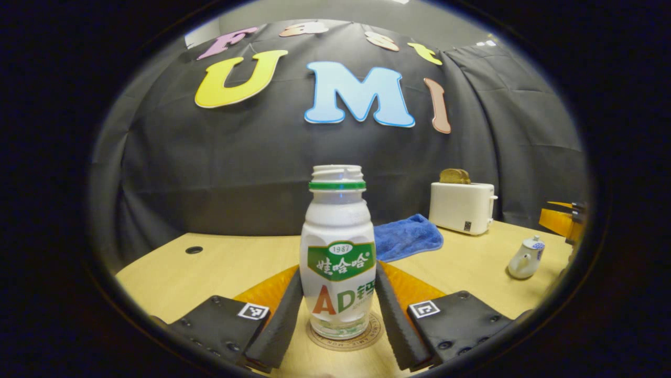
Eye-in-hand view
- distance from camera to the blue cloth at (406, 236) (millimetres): 400
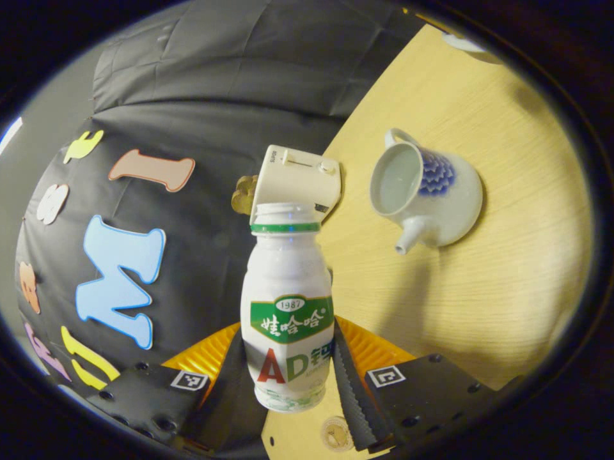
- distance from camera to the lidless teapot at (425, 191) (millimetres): 113
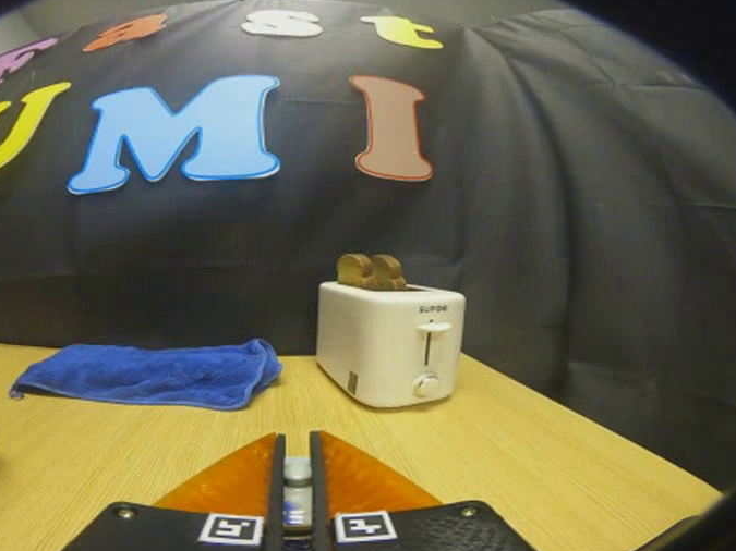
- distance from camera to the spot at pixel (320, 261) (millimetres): 557
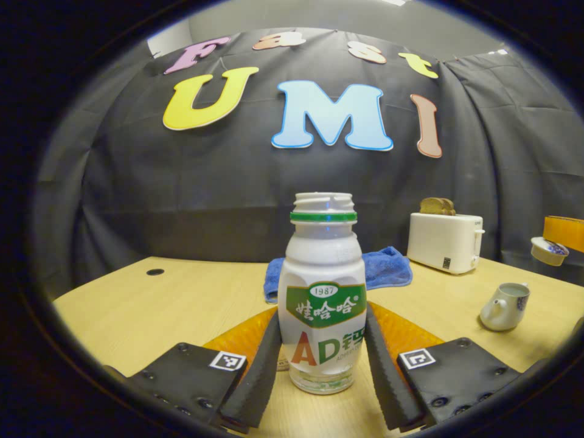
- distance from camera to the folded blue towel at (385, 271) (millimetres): 415
